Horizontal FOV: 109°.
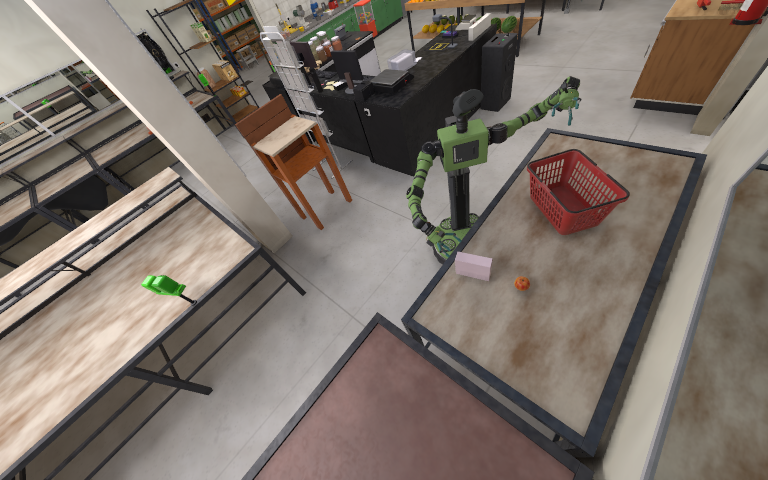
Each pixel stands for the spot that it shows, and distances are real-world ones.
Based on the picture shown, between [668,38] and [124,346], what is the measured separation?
17.868 feet

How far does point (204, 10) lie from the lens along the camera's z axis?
7464mm

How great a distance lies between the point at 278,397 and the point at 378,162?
2.914 meters

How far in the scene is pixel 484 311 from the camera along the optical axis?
1371mm

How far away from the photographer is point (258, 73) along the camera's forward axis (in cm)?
778.7

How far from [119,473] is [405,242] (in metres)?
3.036

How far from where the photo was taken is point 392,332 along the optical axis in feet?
4.400

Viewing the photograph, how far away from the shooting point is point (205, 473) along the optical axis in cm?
205.3

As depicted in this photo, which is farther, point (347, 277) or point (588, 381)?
point (347, 277)

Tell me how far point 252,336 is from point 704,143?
483.4cm

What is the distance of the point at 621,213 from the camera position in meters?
1.514

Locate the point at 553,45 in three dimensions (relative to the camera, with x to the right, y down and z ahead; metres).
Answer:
(2.870, -3.293, 4.700)

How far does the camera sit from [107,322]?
2.128 meters

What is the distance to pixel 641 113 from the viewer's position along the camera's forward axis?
3.224 metres

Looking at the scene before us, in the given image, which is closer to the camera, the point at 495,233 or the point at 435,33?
the point at 495,233

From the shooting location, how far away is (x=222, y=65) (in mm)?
5136

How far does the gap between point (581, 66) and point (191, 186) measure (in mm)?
6473

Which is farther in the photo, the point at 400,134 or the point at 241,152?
the point at 241,152

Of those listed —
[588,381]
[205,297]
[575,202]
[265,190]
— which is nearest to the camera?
[588,381]

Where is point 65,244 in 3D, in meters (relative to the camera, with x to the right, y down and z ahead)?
(-2.576, 0.036, 2.245)

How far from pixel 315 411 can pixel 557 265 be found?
1.359 meters

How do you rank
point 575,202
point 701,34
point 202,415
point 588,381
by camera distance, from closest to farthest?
1. point 588,381
2. point 575,202
3. point 202,415
4. point 701,34

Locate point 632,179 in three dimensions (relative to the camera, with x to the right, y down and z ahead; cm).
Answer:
(145.8, -35.5, 162.9)
